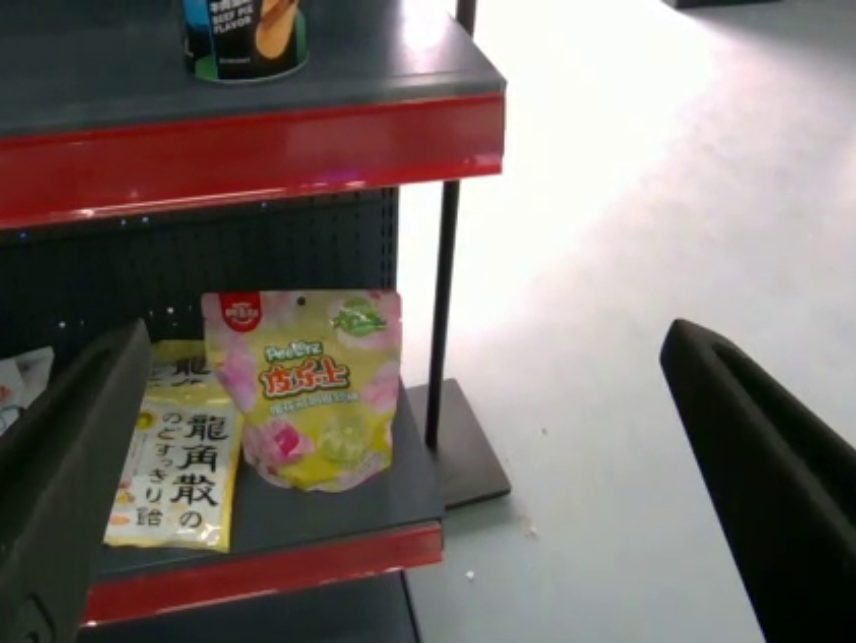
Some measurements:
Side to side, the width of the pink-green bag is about 15.5cm.
